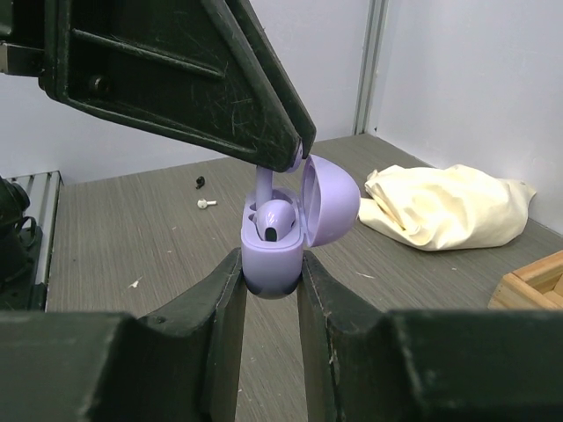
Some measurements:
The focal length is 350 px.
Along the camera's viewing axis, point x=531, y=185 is twenty-three inches out.
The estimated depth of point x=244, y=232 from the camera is four inches.
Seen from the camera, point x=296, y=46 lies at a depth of twenty-nine inches.
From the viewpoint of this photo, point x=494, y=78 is twenty-three inches away.
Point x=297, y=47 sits twenty-nine inches from the camera.
